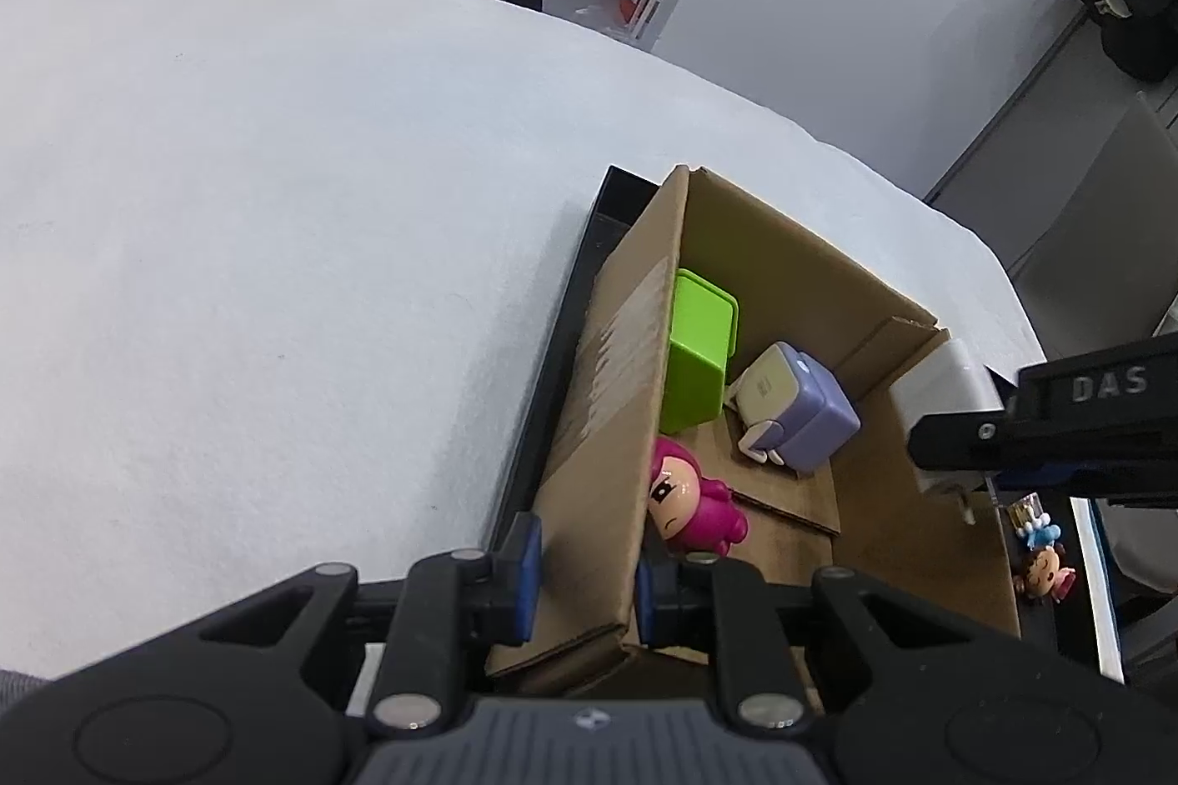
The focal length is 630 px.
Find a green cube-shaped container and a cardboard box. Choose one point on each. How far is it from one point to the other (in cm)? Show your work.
Green cube-shaped container: at (704, 317), depth: about 24.6 cm
Cardboard box: at (862, 512), depth: about 26.5 cm
Offset in the image plane: about 11.7 cm
Depth offset = 26.5 - 24.6 = 1.9 cm
Straight-line distance = sqrt(offset in the image plane^2 + depth offset^2) = sqrt(11.7^2 + 1.9^2) = 11.9 cm
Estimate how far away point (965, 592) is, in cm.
18.5
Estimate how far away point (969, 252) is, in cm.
59.5
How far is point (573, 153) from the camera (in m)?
0.390
